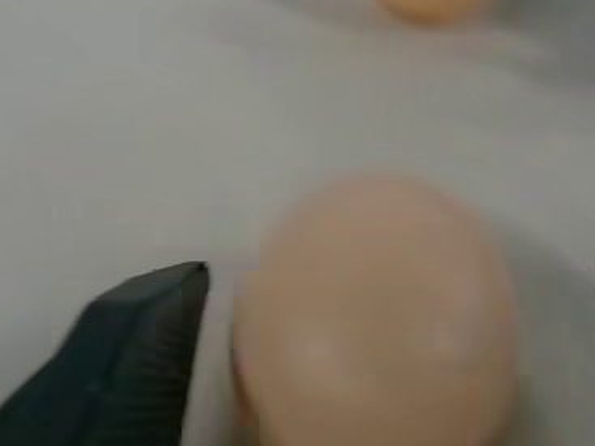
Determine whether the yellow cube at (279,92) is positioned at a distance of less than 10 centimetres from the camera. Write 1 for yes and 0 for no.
not in the image
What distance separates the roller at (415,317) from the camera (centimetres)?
not in this picture
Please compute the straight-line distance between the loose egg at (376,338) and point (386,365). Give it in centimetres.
about 0.4 centimetres
